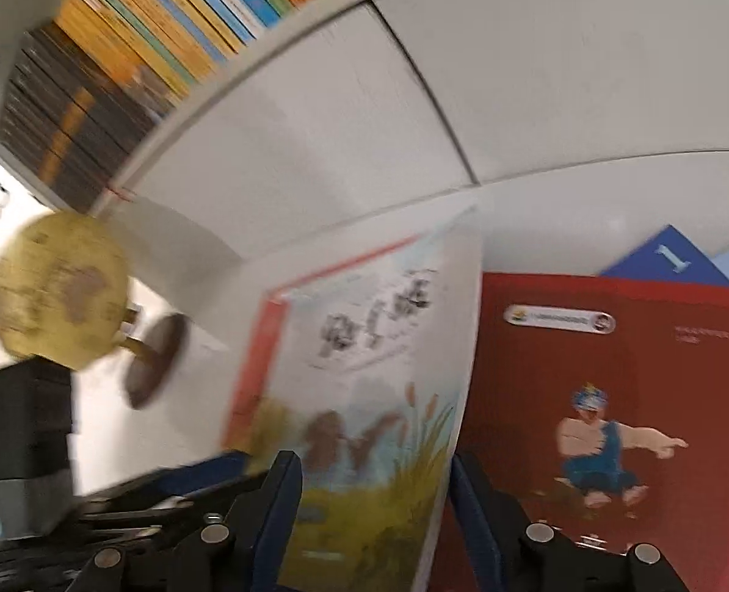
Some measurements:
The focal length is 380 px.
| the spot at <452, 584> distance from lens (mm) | 114 |
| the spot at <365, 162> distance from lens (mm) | 301 |
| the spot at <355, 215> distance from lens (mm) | 350 |
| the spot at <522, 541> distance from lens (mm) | 62 |
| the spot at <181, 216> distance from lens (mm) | 394 |
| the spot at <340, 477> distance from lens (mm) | 167 |
